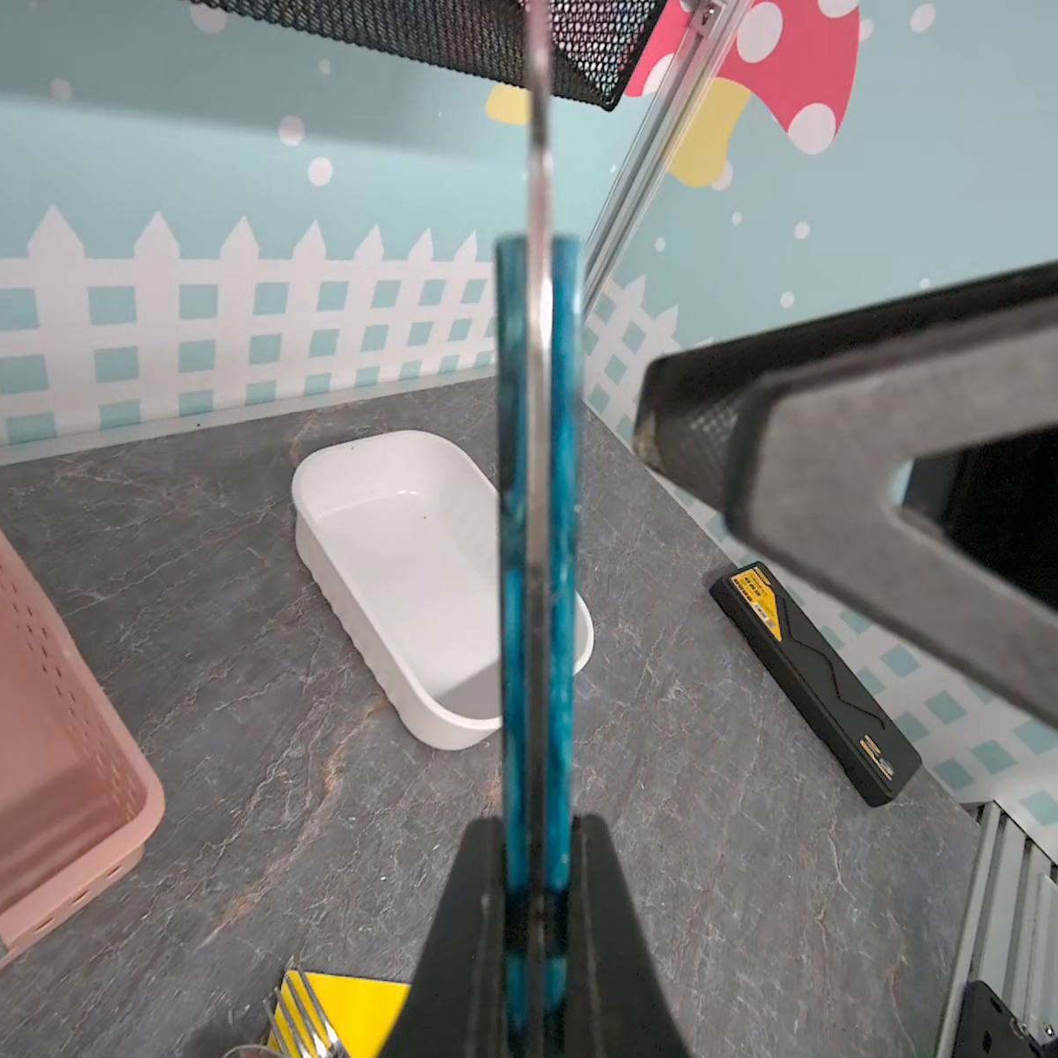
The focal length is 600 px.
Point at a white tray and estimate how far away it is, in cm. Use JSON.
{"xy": [395, 501], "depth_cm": 54.9}
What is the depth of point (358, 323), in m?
0.614
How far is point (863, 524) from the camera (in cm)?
6.2
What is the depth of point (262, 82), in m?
0.410
